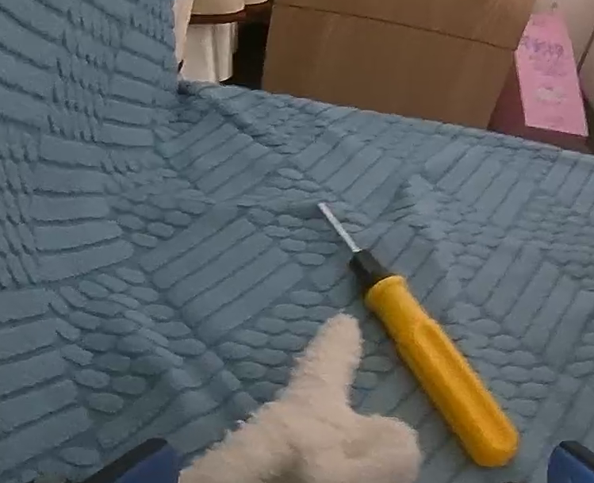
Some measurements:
Which of these two is further from the camera: point <331, 447>, point <483, 150>? -> Point <483, 150>
How far is point <207, 415> from where the picture was taken? -> ~21.1 centimetres
Need depth of point <247, 343> from the camera. -> ~24.4 centimetres
Is point <534, 417> less than 50 centimetres out from the lens? True or false? -> True
